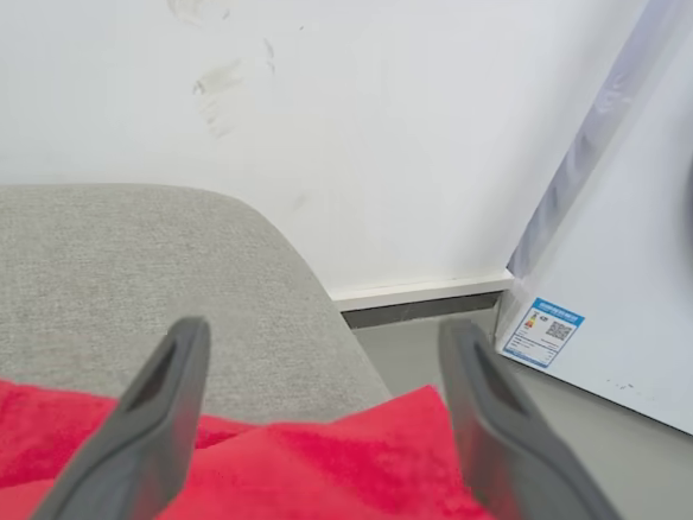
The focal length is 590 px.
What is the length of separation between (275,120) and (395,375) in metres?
0.378

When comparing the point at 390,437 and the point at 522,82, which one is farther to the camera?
the point at 522,82

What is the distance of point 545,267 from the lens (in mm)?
779

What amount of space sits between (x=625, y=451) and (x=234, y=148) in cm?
75.2

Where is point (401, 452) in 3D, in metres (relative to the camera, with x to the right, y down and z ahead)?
(0.022, 0.076, 0.225)

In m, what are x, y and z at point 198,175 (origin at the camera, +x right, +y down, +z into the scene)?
(-0.150, -0.087, 0.585)

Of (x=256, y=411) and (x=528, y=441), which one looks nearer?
(x=528, y=441)

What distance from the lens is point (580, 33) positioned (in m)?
0.680

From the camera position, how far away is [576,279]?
768 millimetres

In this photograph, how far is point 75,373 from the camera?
0.249 meters

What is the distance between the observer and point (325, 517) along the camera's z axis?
193 mm

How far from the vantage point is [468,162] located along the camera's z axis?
729 millimetres

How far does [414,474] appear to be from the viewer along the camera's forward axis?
221mm

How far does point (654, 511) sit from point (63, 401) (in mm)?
886

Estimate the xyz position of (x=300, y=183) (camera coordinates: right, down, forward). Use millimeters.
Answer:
(-52, -85, 644)

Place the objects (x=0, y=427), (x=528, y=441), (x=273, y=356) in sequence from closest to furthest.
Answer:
(x=528, y=441)
(x=0, y=427)
(x=273, y=356)

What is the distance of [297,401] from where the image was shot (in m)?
0.279

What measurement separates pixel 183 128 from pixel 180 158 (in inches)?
1.20

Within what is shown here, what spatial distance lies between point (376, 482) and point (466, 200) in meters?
0.597

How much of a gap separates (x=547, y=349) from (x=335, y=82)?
1.641 ft

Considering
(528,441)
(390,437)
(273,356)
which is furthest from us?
(273,356)

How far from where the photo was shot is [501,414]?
8.3cm

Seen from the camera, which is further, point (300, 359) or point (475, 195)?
point (475, 195)
